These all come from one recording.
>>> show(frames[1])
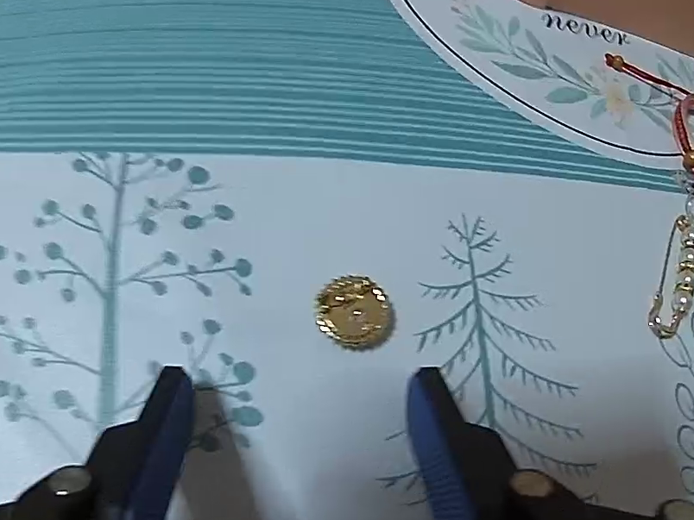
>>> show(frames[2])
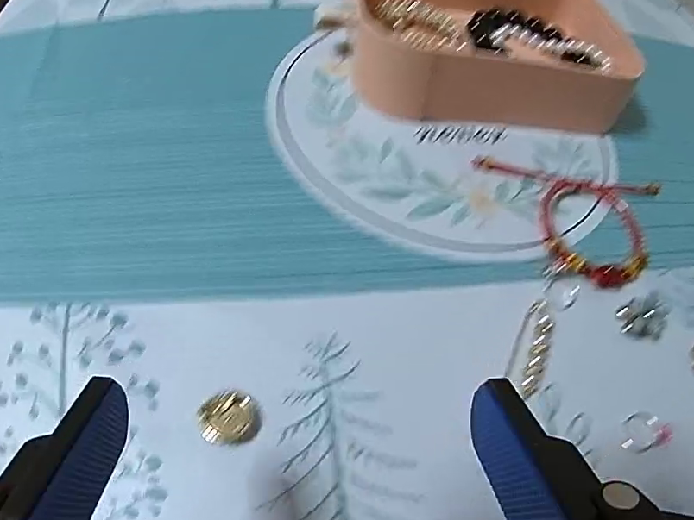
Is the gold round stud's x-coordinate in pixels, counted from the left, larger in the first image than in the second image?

yes

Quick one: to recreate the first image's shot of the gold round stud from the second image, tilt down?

yes

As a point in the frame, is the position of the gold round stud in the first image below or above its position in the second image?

above

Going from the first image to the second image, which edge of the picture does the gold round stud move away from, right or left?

right

